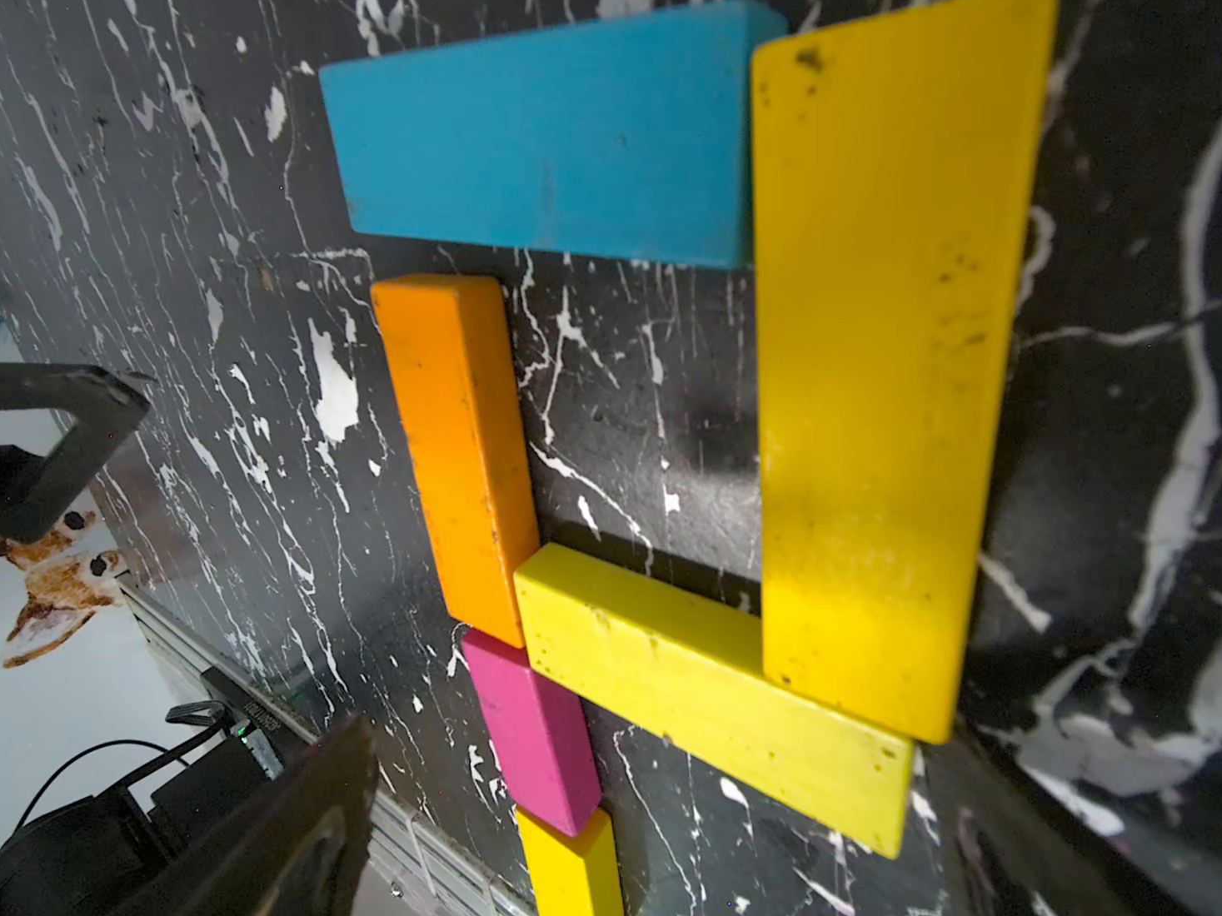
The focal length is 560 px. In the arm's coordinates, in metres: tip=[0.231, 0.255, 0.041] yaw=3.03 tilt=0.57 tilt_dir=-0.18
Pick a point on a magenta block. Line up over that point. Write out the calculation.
Magenta block: pixel (531, 710)
Going straight down, the gripper lands at: (707, 672)
Gap right in the picture ≈ -0.052 m
Gap up in the picture ≈ -0.044 m
Picture right, in the arm's axes = (cos(yaw), sin(yaw)) = (cos(3.03), sin(3.03)) = (-0.994, 0.111)
Picture up, in the arm's axes = (-sin(yaw), cos(yaw)) = (-0.111, -0.994)
Move = gap right * picture right + gap up * picture up = -0.052 * (-0.994, 0.111) + (-0.044) * (-0.111, -0.994) = (0.057, 0.038) m
New position = tip + move = (0.231, 0.255) + (0.057, 0.038) = (0.288, 0.293) m
Distance to move = sqrt(0.057^2 + 0.038^2) = 0.069 m
Lined up already (within 0.02 m)? 0.069 >= 0.02, so no
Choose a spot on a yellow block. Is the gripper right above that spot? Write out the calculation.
Yellow block: pixel (897, 107)
Going straight down, the gripper lands at: (707, 672)
Gap right in the picture ≈ 0.019 m
Gap up in the picture ≈ 0.090 m
Picture right, in the arm's axes = (cos(yaw), sin(yaw)) = (cos(3.03), sin(3.03)) = (-0.994, 0.111)
Picture up, in the arm's axes = (-sin(yaw), cos(yaw)) = (-0.111, -0.994)
Move = gap right * picture right + gap up * picture up = 0.019 * (-0.994, 0.111) + 0.090 * (-0.111, -0.994) = (-0.029, -0.087) m
New position = tip + move = (0.231, 0.255) + (-0.029, -0.087) = (0.202, 0.168) m
Distance to move = sqrt((-0.029)^2 + (-0.087)^2) = 0.092 m
Lined up (within 0.02 m)? 0.092 >= 0.02, so no
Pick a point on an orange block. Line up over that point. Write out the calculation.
Orange block: pixel (441, 315)
Going straight down, the gripper lands at: (707, 672)
Gap right in the picture ≈ -0.065 m
Gap up in the picture ≈ 0.056 m
Picture right, in the arm's axes = (cos(yaw), sin(yaw)) = (cos(3.03), sin(3.03)) = (-0.994, 0.111)
Picture up, in the arm's axes = (-sin(yaw), cos(yaw)) = (-0.111, -0.994)
Move = gap right * picture right + gap up * picture up = -0.065 * (-0.994, 0.111) + 0.056 * (-0.111, -0.994) = (0.058, -0.063) m
New position = tip + move = (0.231, 0.255) + (0.058, -0.063) = (0.289, 0.192) m
Distance to move = sqrt(0.058^2 + (-0.063)^2) = 0.086 m
Lined up already (within 0.02 m)? 0.086 >= 0.02, so no
